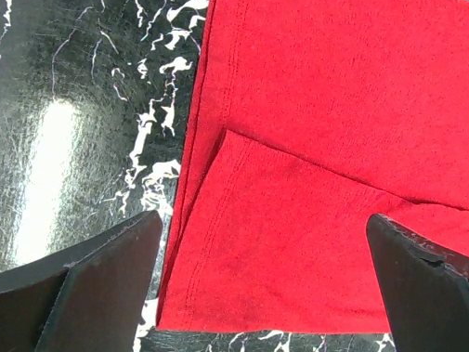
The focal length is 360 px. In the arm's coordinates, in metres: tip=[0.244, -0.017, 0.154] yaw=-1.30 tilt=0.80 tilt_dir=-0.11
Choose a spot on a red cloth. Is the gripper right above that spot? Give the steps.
Red cloth: pixel (367, 92)
Spot straight below the gripper: (200, 177)
Error right in the image ~ 0.147 m
Error up in the image ~ 0.071 m
Image right, in the arm's axes = (cos(yaw), sin(yaw)) = (cos(-1.30), sin(-1.30)) = (0.267, -0.964)
Image up, in the arm's axes = (-sin(yaw), cos(yaw)) = (0.964, 0.267)
Move = error right * image right + error up * image up = 0.147 * (0.267, -0.964) + 0.071 * (0.964, 0.267) = (0.108, -0.123) m
Goal = tip + move = (0.244, -0.017) + (0.108, -0.123) = (0.352, -0.140) m
Length of the move = sqrt(0.108**2 + (-0.123)**2) = 0.164 m
Lined up (within 0.02 m)? 0.164 >= 0.02, so no
